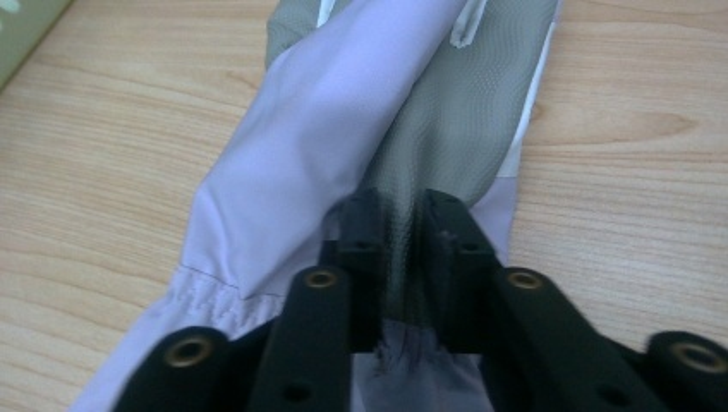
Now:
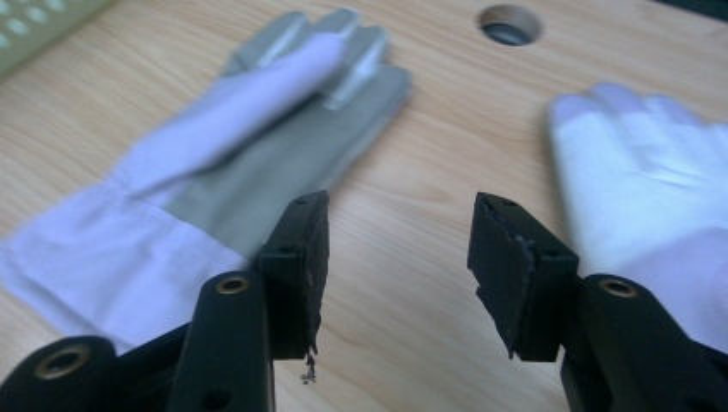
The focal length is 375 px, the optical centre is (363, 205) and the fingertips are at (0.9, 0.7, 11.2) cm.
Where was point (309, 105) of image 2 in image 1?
[443, 47]
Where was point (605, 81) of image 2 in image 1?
out of view
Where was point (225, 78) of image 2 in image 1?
[283, 51]
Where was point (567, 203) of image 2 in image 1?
out of view
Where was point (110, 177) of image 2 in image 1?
[178, 271]
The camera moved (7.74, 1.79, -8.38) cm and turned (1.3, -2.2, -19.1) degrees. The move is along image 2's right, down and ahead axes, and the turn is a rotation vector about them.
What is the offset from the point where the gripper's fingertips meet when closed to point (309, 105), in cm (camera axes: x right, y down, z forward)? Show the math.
Match in image 1: (443, 47)
Lens distortion: small
With the camera's turn undone = (443, 47) rotated by (-1.3, 2.2, 19.1) degrees = (503, 92)
Disparity in x = 503 − 309 = 194 px
Pixels from centre = 503 − 363 = 140 px
Depth = (focal length × move right − pixels from centre × move ahead) ÷ disparity = (375 × 7.74 − 140 × (-8.38)) ÷ 194 = (2902.5 − (-1173.2)) ÷ 194 = 4075.7 ÷ 194 = 21.0 cm
Right of the camera = (x − centre x) × depth ÷ focal length = (309 − 363) × 21.0 ÷ 375 = -3.0 cm
Down from the camera = (y − centre y) × depth ÷ focal length = (105 − 205) × 21.0 ÷ 375 = -5.6 cm
From the fingertips = (right, down, depth) − fingertips = (-3.0, -5.6, 21.0) − (0.9, 0.7, 11.2) = (-3.9, -6.3, 9.8) cm
Between the fingers? no
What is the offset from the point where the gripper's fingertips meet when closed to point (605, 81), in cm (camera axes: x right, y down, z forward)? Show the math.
Match in image 1: out of view, so can't triangulate
Estimated depth ≈ 23.7 cm
Right of the camera ≈ 15.5 cm
Down from the camera ≈ -7.9 cm
From the fingertips = (right, down, depth) − fingertips = (15.5, -7.9, 23.7) − (0.9, 0.7, 11.2) = (14.6, -8.6, 12.5) cm
Between the fingers? no
